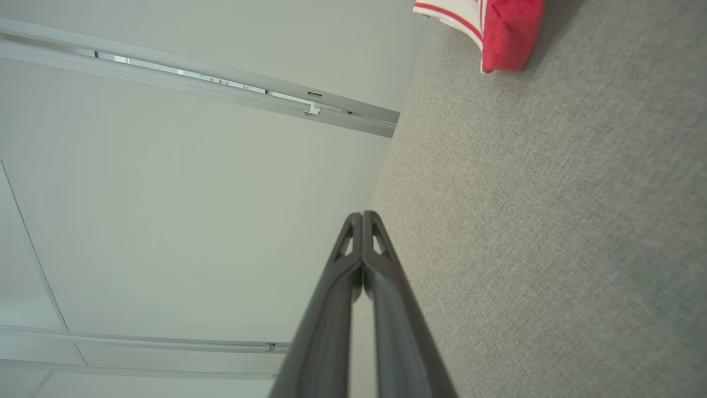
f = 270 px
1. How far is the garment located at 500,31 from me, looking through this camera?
0.157 m
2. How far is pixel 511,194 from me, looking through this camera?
0.174 m
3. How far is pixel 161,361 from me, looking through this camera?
1.080 m
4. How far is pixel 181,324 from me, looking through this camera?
1.014 m
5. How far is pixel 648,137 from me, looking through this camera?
0.110 m
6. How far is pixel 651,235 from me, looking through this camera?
0.106 m
